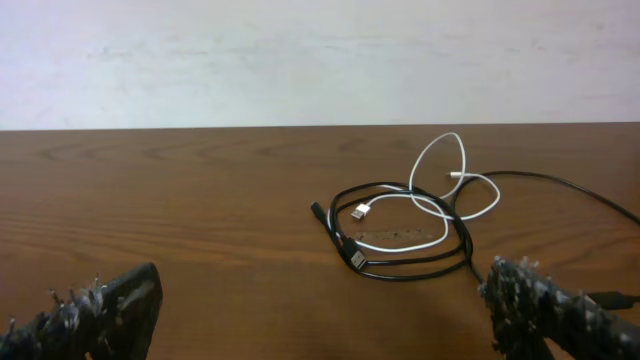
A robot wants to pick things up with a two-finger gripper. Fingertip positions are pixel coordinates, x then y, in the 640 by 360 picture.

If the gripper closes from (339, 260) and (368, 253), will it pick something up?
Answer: Yes

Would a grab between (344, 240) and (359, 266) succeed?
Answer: No

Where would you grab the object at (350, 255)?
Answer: [[333, 257], [369, 248]]

